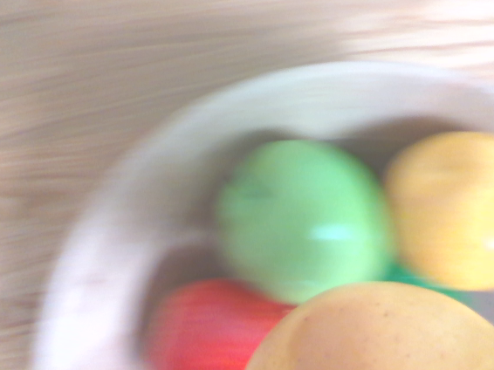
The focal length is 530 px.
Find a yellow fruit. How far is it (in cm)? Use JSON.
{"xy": [462, 208], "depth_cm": 21.9}
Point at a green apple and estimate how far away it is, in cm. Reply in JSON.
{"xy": [301, 218], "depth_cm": 23.4}
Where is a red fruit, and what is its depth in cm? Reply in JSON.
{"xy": [211, 329], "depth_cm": 26.2}
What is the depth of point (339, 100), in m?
0.266
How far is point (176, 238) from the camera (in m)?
0.323
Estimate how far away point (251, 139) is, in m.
0.285
